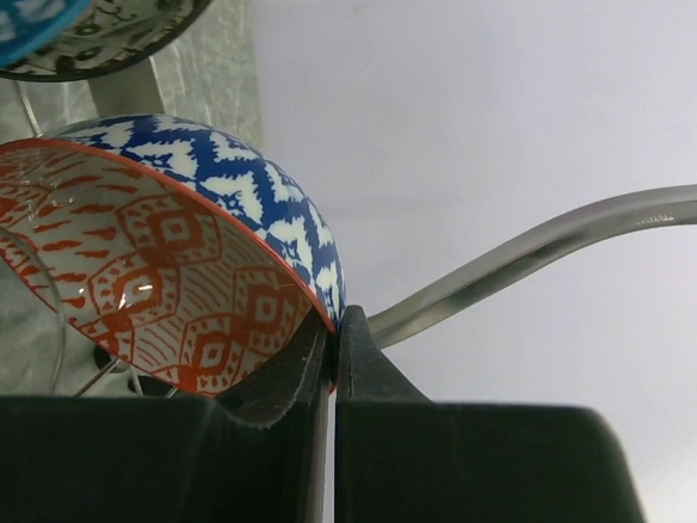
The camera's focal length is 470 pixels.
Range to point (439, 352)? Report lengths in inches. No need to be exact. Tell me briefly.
Somewhere near 20 inches.

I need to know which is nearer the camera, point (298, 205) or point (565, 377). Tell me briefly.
Point (298, 205), I think.

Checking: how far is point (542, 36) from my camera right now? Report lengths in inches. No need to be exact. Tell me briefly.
Roughly 17 inches from the viewpoint.

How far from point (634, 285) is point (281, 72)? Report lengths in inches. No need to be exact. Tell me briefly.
roughly 16 inches

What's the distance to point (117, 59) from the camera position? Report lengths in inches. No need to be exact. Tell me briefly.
About 5 inches from the camera.

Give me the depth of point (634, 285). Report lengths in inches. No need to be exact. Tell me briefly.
Looks like 18 inches.

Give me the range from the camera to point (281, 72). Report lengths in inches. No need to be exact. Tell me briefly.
Roughly 19 inches.

